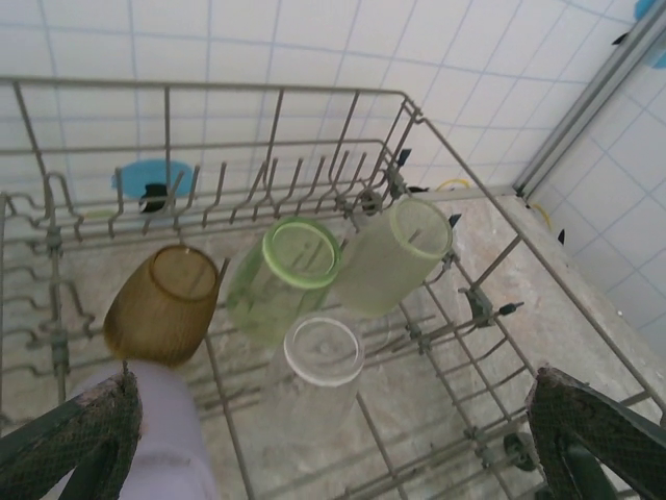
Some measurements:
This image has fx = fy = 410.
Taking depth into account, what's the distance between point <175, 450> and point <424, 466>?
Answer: About 25.7cm.
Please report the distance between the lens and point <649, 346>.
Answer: About 54.9cm.
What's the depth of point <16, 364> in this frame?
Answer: About 32.8cm.
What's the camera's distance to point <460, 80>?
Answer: About 52.2cm.
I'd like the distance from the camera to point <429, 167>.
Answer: About 63.4cm.
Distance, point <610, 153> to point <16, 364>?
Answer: About 79.5cm.
